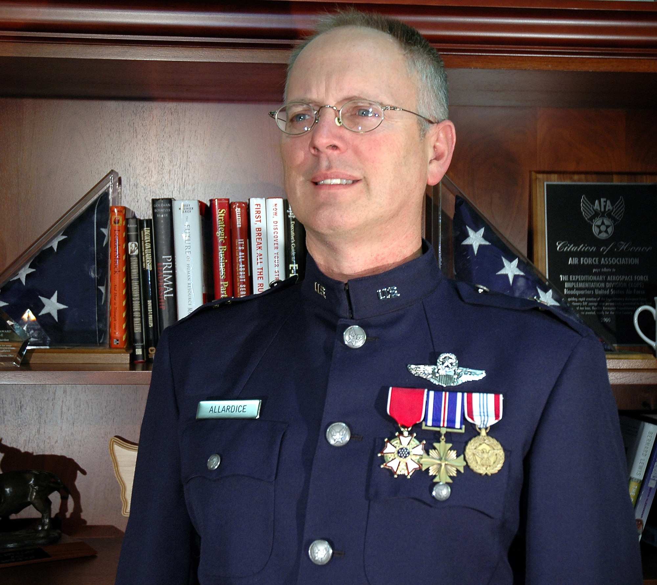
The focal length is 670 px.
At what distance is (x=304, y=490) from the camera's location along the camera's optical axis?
0.85m

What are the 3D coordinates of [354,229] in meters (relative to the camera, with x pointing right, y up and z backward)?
(0.04, 0.09, -0.90)

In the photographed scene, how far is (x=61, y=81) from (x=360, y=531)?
1.07 meters

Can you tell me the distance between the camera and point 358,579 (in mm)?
791

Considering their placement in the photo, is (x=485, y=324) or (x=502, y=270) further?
(x=502, y=270)

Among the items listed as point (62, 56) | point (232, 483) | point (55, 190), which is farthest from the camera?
point (55, 190)

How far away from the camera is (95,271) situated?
1.34 m

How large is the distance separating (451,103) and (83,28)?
77 cm

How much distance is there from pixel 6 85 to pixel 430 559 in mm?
1234

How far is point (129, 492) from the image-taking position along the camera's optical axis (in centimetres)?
136

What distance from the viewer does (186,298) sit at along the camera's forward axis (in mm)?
1315

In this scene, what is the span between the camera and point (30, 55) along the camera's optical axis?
1178mm

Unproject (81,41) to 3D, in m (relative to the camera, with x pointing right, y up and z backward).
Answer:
(-0.43, 0.44, -1.17)

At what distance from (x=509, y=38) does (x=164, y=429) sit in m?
0.89

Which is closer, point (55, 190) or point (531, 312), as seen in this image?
point (531, 312)

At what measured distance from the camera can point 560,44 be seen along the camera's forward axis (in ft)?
3.93

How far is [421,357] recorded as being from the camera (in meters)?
0.90

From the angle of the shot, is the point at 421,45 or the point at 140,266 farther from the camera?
the point at 140,266

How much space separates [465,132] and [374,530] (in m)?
1.00

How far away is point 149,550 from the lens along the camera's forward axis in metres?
0.96

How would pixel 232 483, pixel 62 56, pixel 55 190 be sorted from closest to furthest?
pixel 232 483
pixel 62 56
pixel 55 190

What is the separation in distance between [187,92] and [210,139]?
0.13 m

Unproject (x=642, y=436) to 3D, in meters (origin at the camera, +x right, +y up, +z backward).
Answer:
(0.61, -0.28, -1.30)
